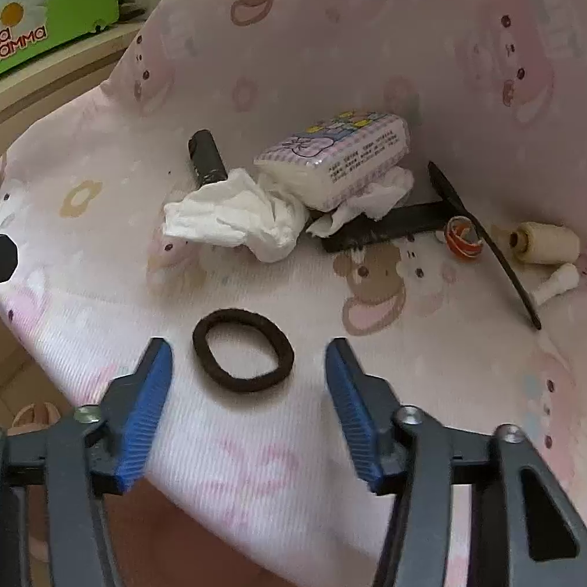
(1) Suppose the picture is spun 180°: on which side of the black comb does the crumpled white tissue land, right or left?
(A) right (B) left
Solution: A
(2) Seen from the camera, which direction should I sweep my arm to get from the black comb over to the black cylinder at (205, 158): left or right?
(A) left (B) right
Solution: A
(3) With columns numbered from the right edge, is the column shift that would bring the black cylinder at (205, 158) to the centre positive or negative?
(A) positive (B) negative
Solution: B
